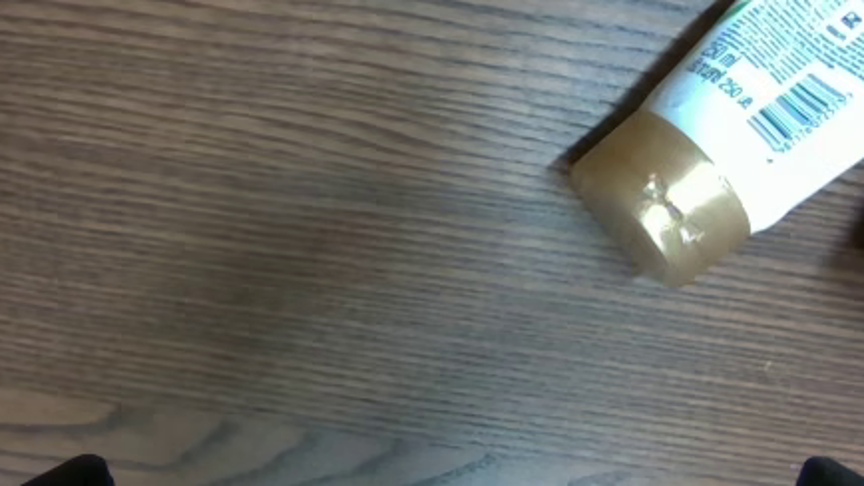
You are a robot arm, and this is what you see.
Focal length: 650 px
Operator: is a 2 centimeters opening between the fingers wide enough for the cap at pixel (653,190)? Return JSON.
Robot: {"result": false}
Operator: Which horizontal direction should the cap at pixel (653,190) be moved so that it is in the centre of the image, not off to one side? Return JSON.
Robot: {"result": "left"}
